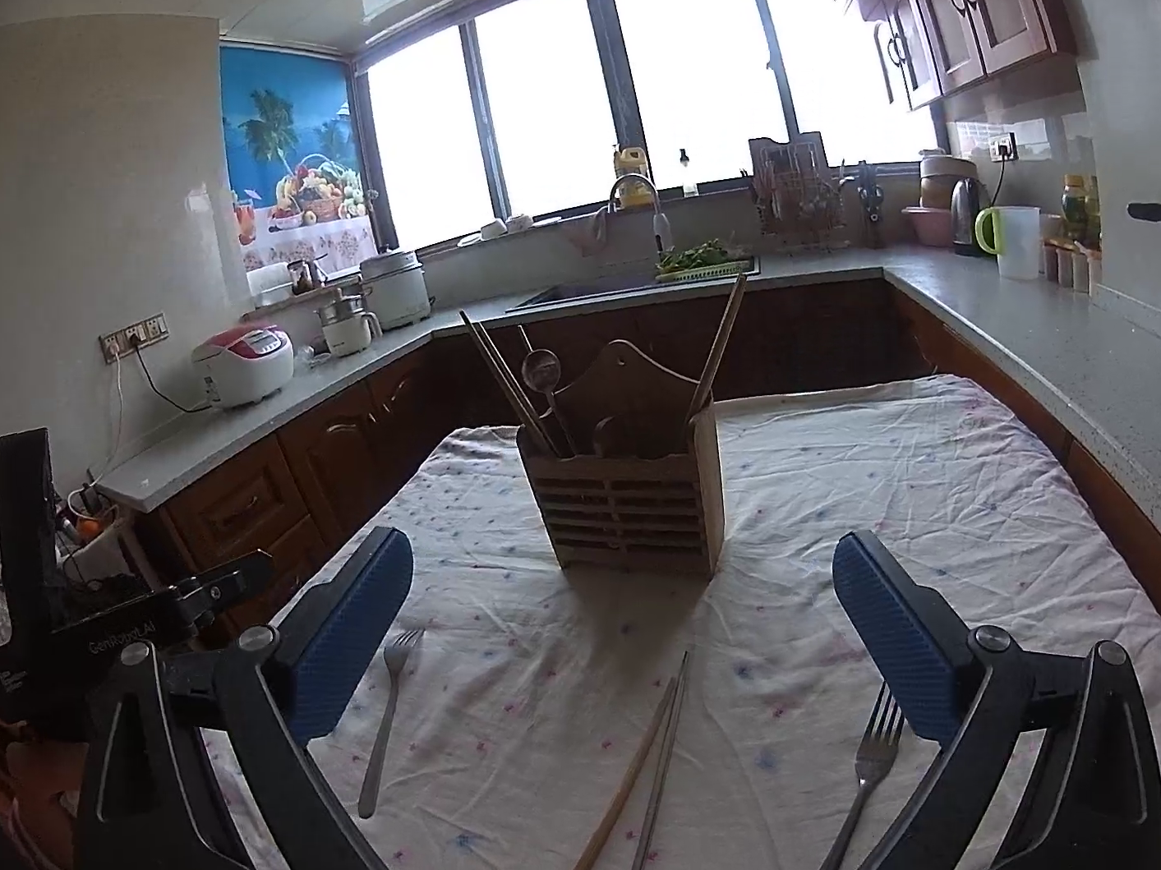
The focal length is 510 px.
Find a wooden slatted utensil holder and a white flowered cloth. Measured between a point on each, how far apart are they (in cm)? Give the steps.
Wooden slatted utensil holder: pixel (610, 511), depth ≈ 39.2 cm
White flowered cloth: pixel (537, 670), depth ≈ 32.0 cm
Gap across the image ≈ 11.8 cm
Depth gap = 39.2 − 32.0 = 7.2 cm
Straight-line distance = √(gap across the image² + depth gap²) = √(11.8² + 7.2²) = 13.8 cm
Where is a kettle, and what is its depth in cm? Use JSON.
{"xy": [967, 200], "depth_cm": 110.5}
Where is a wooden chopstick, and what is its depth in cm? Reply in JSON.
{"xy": [629, 782], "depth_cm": 22.3}
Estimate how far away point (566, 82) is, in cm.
193.4
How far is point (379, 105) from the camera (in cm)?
213.7
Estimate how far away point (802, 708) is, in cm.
24.7
